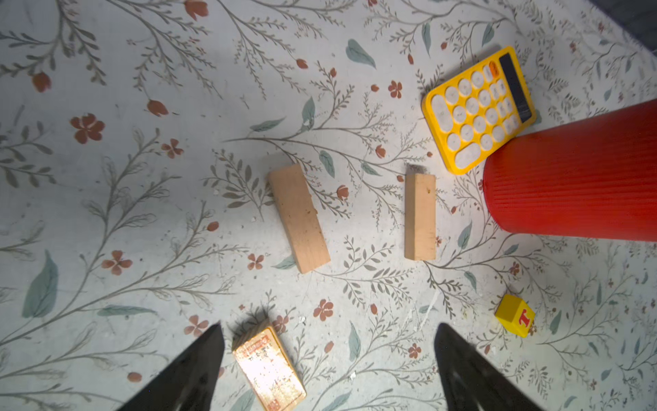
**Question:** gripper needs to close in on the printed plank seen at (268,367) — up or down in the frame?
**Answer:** down

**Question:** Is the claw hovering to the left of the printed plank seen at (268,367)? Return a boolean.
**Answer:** False

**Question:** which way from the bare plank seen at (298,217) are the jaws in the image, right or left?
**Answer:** right

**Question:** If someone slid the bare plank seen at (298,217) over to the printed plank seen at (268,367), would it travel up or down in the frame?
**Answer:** down

